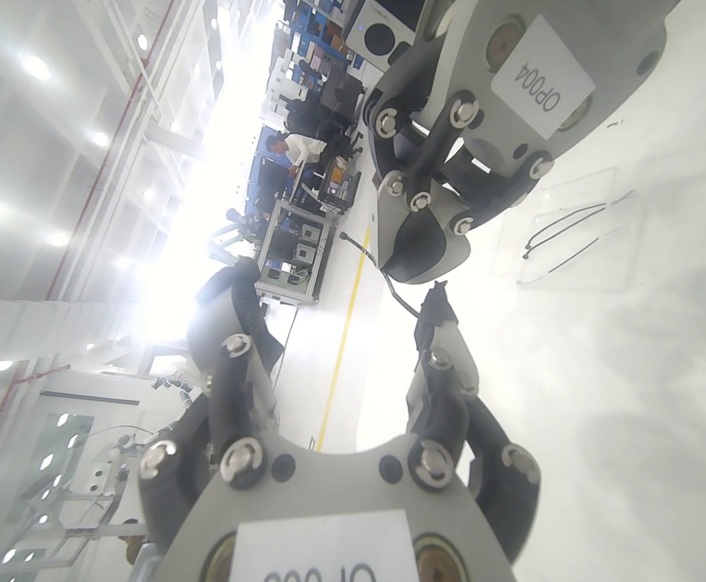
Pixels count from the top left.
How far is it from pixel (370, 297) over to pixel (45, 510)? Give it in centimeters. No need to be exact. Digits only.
439
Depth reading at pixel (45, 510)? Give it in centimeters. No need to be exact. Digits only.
261
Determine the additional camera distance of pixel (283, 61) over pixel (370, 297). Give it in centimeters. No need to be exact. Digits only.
194
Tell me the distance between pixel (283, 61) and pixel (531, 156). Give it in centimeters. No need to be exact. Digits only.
557
